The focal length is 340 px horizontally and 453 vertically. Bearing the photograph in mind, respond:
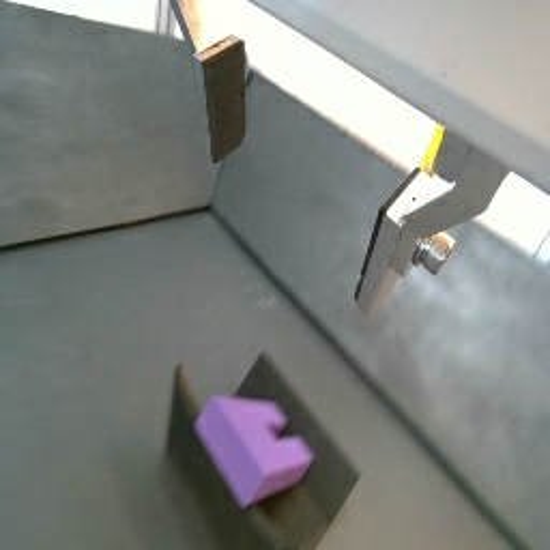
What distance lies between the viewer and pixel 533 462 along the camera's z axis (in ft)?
1.062

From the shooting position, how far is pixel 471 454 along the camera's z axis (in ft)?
1.117

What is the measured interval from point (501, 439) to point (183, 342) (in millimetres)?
334

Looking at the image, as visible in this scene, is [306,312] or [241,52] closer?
[241,52]

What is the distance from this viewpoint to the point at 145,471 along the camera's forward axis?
0.857ft

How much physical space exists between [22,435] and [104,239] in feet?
0.714

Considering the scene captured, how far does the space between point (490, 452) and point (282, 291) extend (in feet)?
0.888

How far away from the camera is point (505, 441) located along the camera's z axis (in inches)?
13.17

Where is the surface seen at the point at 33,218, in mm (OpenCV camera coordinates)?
(-268, -51, 380)

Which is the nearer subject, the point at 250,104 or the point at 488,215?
the point at 488,215

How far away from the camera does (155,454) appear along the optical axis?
10.71 inches

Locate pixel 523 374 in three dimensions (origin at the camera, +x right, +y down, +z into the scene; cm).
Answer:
(26.5, 7.6, 34.7)

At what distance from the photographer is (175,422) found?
0.831ft

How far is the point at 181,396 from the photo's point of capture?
23.9 cm

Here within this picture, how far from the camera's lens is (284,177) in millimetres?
516

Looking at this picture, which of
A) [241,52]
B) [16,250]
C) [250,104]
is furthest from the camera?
[250,104]

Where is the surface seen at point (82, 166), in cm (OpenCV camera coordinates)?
(-23.2, -10.4, 41.8)

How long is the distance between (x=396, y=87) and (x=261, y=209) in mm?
444

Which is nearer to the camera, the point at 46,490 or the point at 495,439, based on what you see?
the point at 46,490

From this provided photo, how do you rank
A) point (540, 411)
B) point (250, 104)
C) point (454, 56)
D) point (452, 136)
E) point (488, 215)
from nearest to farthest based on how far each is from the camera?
1. point (454, 56)
2. point (452, 136)
3. point (540, 411)
4. point (488, 215)
5. point (250, 104)

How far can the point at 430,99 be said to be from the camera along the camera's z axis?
6.9 cm

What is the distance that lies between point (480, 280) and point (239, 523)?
0.336m

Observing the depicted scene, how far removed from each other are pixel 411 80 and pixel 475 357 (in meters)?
0.367
